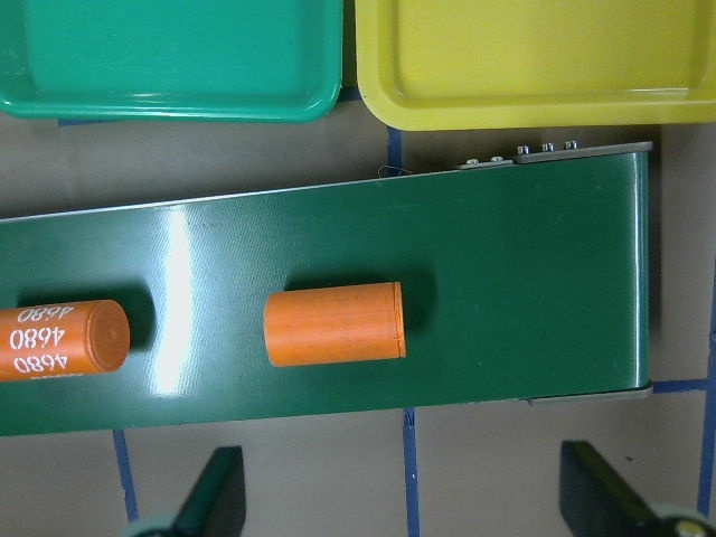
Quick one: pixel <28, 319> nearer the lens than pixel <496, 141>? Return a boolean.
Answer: True
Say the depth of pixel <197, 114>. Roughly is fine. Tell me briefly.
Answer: The estimated depth of pixel <197, 114> from the camera is 356 mm.
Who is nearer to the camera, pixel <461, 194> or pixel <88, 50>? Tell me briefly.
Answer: Between pixel <461, 194> and pixel <88, 50>, the lens is nearest to pixel <461, 194>.
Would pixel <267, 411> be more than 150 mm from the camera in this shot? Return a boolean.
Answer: True
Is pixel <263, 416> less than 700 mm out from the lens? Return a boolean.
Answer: True
